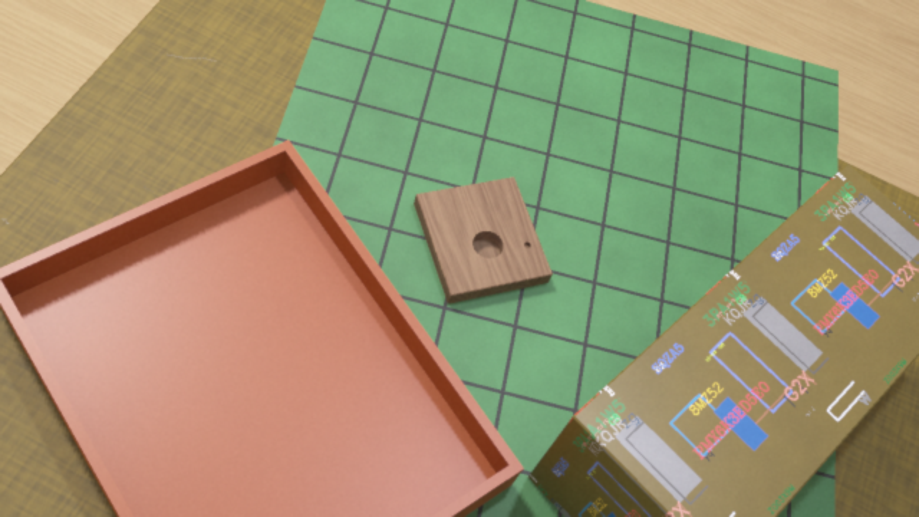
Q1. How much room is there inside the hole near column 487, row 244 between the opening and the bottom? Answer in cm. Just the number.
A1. 0.9

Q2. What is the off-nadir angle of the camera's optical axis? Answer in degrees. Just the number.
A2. 31

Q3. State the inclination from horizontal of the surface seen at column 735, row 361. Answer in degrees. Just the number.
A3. 0

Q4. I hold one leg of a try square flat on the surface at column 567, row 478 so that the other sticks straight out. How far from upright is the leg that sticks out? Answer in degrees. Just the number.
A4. 90

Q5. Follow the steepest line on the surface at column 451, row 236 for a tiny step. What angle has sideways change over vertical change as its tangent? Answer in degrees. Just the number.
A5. 90

